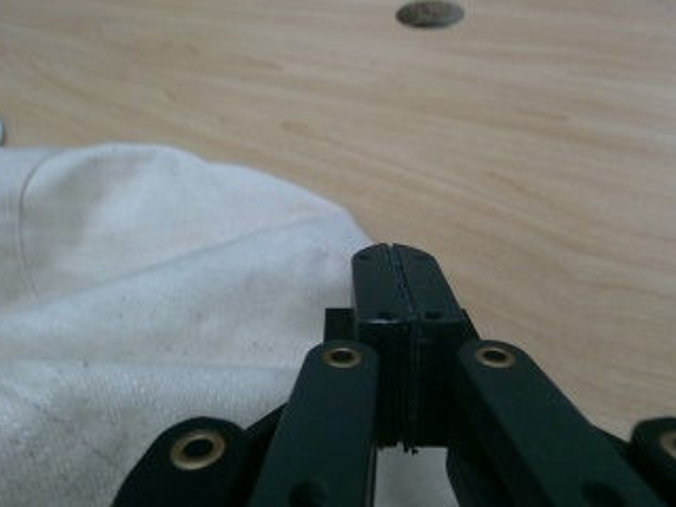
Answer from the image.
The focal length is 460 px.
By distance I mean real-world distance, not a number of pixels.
* **Distance (the spot at (292, 258), the spot at (415, 189)):** 0.08 m
* **the spot at (575, 478) camera distance:** 0.05 m
* **viewer distance to the spot at (653, 155):** 0.21 m
* **distance from camera to the spot at (53, 275):** 0.19 m
* **the spot at (218, 165) camera range:** 0.21 m
